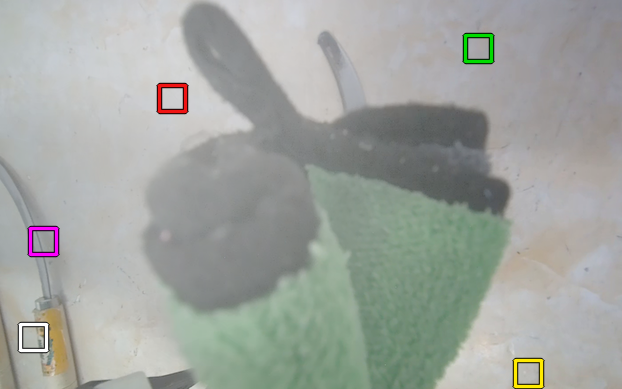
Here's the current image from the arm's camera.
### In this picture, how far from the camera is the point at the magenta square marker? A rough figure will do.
roughly 316 mm

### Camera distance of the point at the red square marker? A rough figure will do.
roughly 242 mm

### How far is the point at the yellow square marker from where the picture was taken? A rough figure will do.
roughly 172 mm

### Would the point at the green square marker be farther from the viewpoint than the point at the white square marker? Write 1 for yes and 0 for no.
0

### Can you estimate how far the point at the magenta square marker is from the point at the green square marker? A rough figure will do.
roughly 404 mm

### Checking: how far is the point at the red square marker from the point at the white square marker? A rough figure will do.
roughly 307 mm

